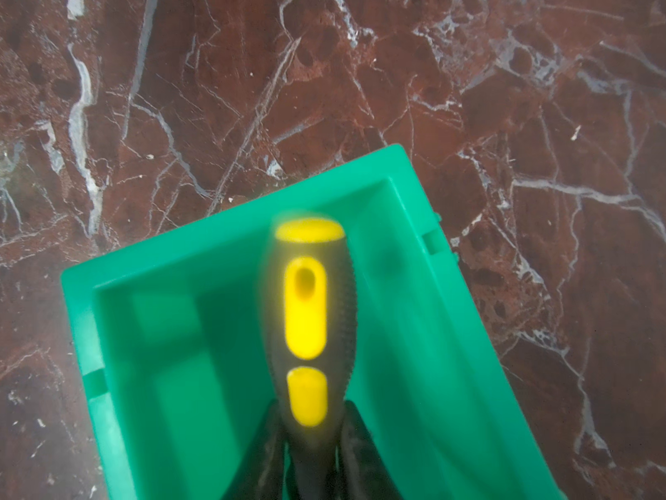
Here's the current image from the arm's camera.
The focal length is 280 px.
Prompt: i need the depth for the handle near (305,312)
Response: 0.07 m.

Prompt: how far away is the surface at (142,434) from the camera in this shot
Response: 0.08 m.

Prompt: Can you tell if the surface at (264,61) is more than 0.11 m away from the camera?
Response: Yes.

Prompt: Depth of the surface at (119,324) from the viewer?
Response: 0.09 m.

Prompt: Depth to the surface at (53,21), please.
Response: 0.18 m.

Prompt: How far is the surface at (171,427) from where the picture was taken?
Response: 0.10 m.

